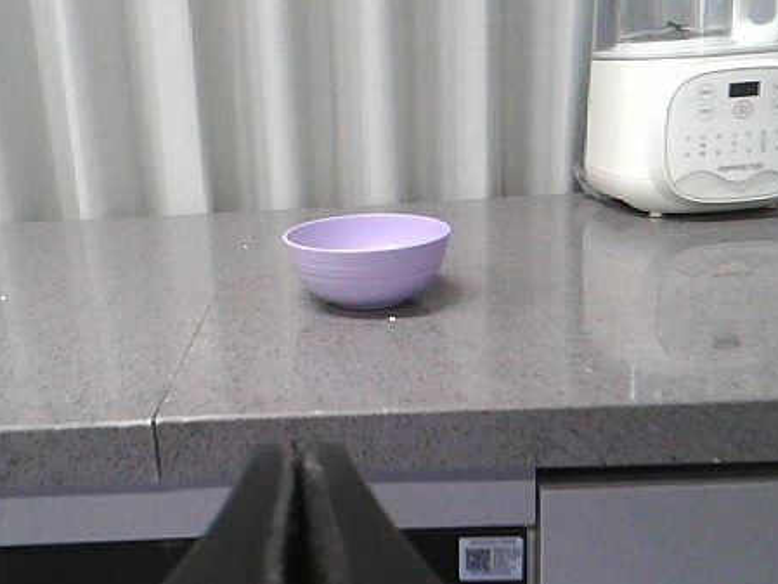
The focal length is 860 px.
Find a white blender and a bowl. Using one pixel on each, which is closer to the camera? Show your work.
White blender: pixel (700, 106), depth ≈ 84.3 cm
Bowl: pixel (364, 262), depth ≈ 62.4 cm
Comparison: 62.4 < 84.3
Answer: bowl
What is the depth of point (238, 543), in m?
0.088
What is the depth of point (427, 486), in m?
0.516
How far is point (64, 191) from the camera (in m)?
1.152
